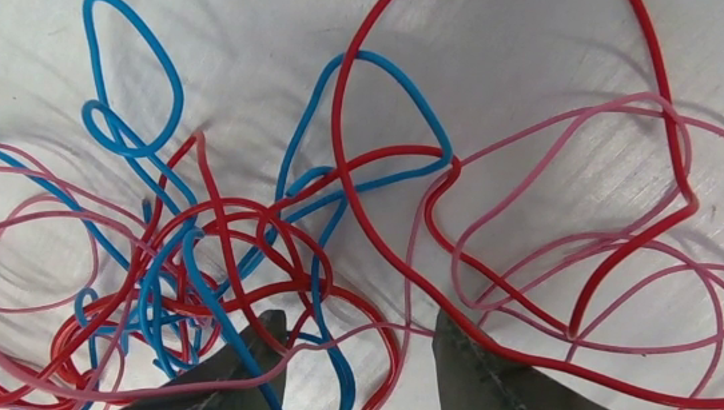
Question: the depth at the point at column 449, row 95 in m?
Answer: 0.12 m.

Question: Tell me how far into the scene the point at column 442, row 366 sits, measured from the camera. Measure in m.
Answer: 0.13 m.

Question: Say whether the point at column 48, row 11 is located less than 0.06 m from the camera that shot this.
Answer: Nope.

